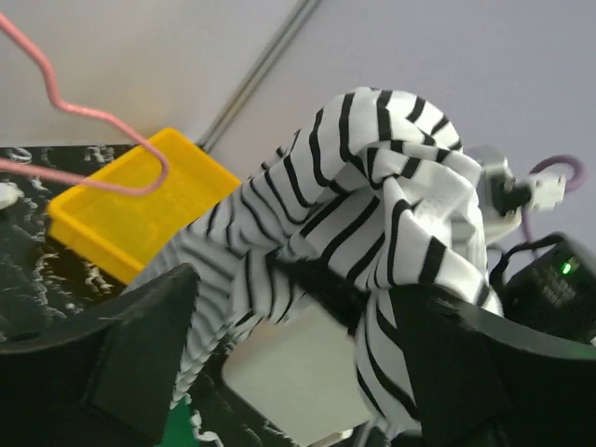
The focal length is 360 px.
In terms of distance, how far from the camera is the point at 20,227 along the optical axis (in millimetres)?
495

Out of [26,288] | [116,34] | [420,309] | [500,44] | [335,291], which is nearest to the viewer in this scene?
[420,309]

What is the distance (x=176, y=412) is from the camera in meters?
0.468

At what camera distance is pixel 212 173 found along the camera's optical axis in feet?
2.684

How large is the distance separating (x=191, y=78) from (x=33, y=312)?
0.517 m

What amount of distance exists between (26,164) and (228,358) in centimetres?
44.0

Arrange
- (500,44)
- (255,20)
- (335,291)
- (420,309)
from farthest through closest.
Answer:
(255,20), (500,44), (335,291), (420,309)

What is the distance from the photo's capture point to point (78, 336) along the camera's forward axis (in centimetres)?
7.3

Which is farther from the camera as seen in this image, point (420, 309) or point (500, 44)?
point (500, 44)

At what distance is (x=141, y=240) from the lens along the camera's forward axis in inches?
24.25

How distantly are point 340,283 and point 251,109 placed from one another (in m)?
0.743

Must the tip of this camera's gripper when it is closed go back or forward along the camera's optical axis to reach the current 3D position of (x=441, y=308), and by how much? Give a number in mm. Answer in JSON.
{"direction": "back", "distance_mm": 47}

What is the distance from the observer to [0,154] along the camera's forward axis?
546mm

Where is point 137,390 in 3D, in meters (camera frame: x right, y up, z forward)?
(-0.042, -0.042, 0.093)

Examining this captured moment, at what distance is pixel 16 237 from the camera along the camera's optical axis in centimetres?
48.1

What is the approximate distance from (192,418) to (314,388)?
0.553ft

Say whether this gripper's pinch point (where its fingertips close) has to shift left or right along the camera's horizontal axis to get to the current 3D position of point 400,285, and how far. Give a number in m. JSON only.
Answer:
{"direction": "right", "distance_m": 0.040}

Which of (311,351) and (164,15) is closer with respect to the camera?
(311,351)

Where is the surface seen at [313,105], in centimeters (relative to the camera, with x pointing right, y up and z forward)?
(3.2, 28.0, 83.8)

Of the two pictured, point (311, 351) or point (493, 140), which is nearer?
point (311, 351)

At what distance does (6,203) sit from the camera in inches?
19.03

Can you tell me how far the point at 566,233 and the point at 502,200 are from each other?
62.1 centimetres

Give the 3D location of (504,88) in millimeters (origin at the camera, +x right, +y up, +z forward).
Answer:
(386, 260, 676)

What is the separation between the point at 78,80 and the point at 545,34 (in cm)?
78.9

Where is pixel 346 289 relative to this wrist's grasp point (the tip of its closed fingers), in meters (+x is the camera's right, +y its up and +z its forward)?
(0.035, -0.024, 0.106)

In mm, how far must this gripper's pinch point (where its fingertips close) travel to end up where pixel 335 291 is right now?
116

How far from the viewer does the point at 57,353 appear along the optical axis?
0.061m
